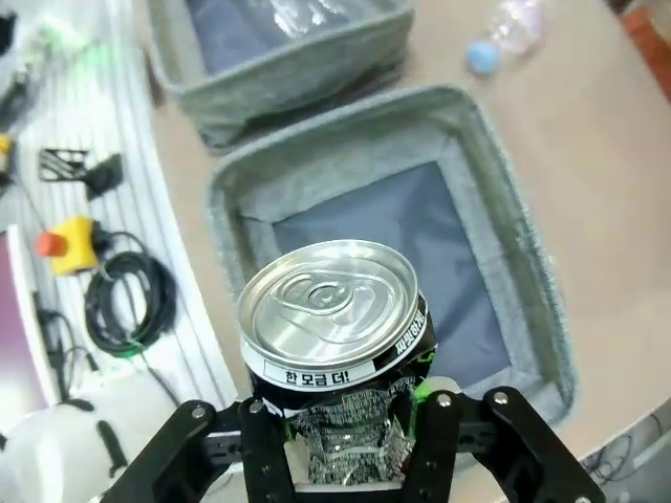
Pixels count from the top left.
Which is closer to where the photo was taken from, the can at (331, 315) or the basket at (502, 178)? The can.
The can at (331, 315) from the basket at (502, 178), distance? Report lengths in m. Around 0.216 meters.
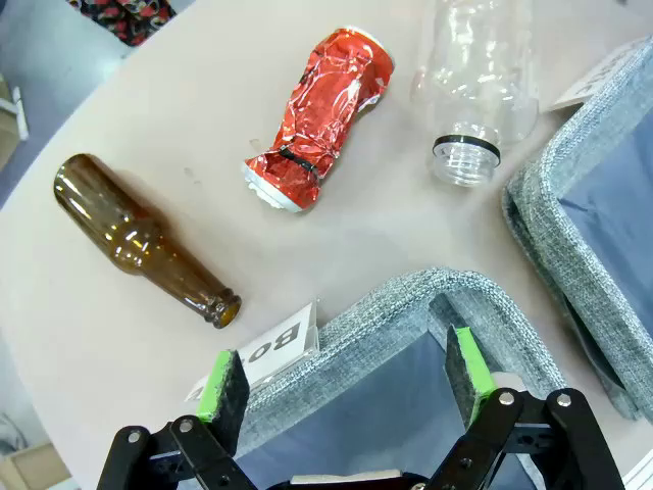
Which is closer to where the photo was taken from, point (357, 153) or point (37, 126)? Point (357, 153).
Point (37, 126) from point (357, 153), distance? Report lengths in m. Around 2.024 meters.
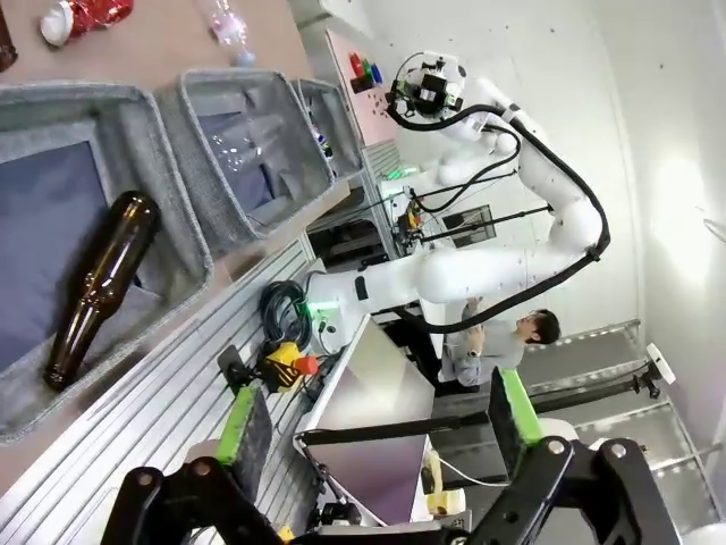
Which is closer to where the photo was taken from, the red can at (85, 17) or point (638, 162)? The red can at (85, 17).
The red can at (85, 17) from point (482, 28), distance? Report lengths in m. Around 3.406 meters.
